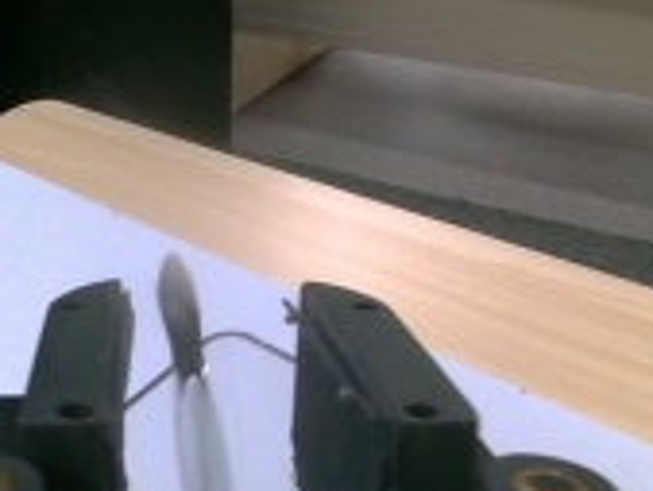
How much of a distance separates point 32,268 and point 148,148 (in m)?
0.15

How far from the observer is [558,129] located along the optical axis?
1.82 metres

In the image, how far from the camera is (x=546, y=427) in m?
0.28

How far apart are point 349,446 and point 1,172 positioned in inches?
15.42

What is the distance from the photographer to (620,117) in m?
1.84

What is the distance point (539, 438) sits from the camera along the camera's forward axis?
280mm

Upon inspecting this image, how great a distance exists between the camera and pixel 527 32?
142.2 cm

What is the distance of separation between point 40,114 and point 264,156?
126.6 cm

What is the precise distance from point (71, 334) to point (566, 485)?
5.2 cm

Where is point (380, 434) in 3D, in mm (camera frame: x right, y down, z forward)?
(5, 18, 80)

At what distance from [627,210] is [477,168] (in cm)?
27.6

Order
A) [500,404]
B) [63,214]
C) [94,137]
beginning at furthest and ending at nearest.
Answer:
1. [94,137]
2. [63,214]
3. [500,404]

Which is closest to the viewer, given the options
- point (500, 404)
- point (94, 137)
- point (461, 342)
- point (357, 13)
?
point (500, 404)

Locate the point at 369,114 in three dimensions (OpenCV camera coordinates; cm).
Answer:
(8.0, -28.6, 192.6)

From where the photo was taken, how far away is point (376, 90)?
200.8 cm

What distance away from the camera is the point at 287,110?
1964 millimetres

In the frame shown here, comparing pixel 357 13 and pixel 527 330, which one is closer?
pixel 527 330

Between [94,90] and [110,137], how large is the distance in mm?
628

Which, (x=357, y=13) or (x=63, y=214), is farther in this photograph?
(x=357, y=13)

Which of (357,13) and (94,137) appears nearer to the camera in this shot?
(94,137)

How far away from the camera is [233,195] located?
0.45 meters

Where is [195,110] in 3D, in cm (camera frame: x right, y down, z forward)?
(-20.6, -21.0, 130.6)

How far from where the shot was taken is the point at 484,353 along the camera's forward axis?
34.3 centimetres
